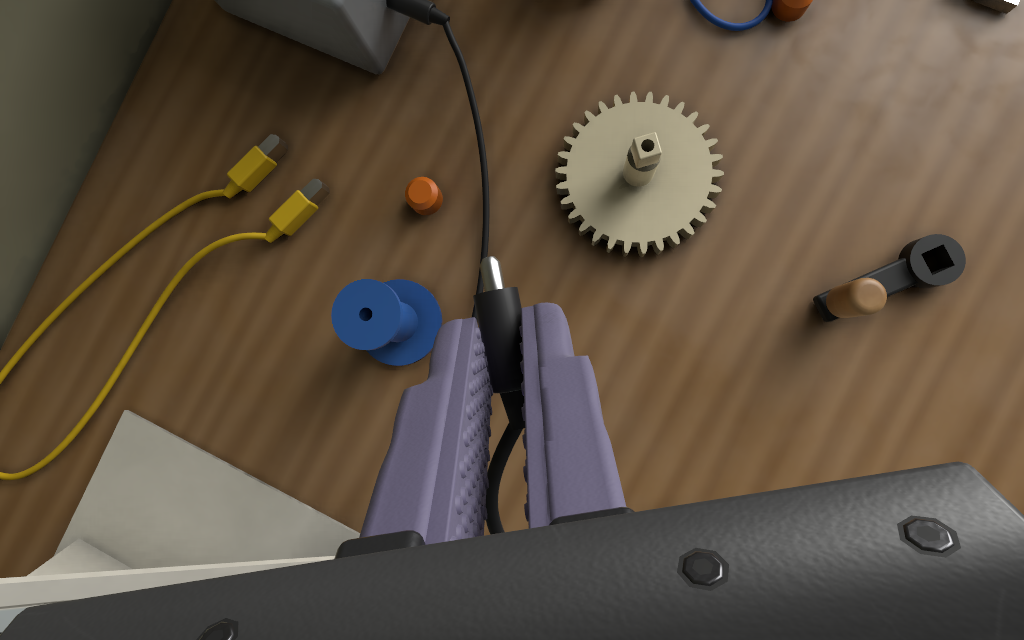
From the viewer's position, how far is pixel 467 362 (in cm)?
12.8

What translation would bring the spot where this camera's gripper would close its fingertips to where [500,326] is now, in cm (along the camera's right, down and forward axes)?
(-0.1, -0.5, -0.7)

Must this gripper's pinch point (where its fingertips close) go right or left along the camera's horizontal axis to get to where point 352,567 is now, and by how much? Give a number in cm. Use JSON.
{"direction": "left", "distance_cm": 1.6}

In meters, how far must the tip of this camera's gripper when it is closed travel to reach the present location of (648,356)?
0.20

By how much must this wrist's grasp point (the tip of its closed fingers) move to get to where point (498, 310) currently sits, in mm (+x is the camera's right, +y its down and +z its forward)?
(-2, -9, -7)

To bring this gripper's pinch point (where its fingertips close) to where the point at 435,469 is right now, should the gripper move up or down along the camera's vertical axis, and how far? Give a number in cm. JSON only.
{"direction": "down", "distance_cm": 1.9}

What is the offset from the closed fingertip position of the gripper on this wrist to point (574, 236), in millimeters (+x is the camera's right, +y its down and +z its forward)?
(39, -56, 192)

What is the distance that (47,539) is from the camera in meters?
0.36

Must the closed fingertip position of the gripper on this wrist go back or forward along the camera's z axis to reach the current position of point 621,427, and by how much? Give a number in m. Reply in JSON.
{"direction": "forward", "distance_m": 0.181}

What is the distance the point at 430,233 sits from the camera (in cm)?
35.4

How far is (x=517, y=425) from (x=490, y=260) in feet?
0.14

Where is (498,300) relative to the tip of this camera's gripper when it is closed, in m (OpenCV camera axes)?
(-0.002, -0.011, -0.007)

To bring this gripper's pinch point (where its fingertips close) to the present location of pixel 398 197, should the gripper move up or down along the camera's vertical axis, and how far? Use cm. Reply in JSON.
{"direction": "up", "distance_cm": 8.2}

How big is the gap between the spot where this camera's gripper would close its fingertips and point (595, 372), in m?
0.19

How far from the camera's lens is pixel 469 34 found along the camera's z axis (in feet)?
1.18

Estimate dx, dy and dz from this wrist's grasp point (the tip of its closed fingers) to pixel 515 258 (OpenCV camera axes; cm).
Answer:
(0.4, -4.3, 19.5)

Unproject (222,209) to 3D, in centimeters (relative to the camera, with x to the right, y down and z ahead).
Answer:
(-18.5, -7.0, 36.9)

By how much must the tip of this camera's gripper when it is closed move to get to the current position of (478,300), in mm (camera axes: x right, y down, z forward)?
(-7, -11, -5)
